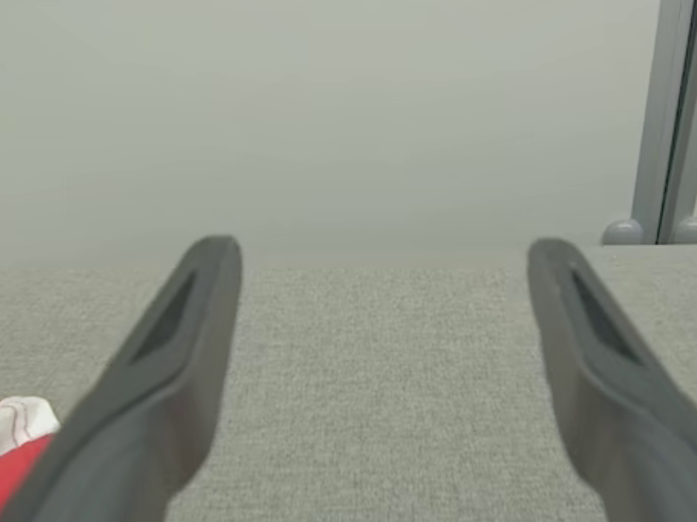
Looking at this photo, is the point at (x=562, y=40) farther from the camera than the point at (x=196, y=362)?
Answer: yes
Checking: how far is the point at (x=196, y=362) from the point at (x=258, y=138)? (Unit: millimeters)
Answer: ~641mm
The point at (x=589, y=40) — depth? (Unit: millimeters)
Answer: ~641mm
What depth does the camera see the point at (x=494, y=98) at? (Unit: millimeters)
Answer: ~673mm
Based on this photo, what's the distance between the point at (x=589, y=40) and the point at (x=613, y=167)? (Unit: millimeters)
Answer: ~128mm
What's the range from the camera to the point at (x=258, y=138)? (Unit: millimeters)
Answer: ~710mm
How far from the camera would you say the point at (x=451, y=189) is? (Unit: millimeters)
Answer: ~720mm
Is the point at (x=613, y=167) out past 300mm from the camera?
Answer: yes
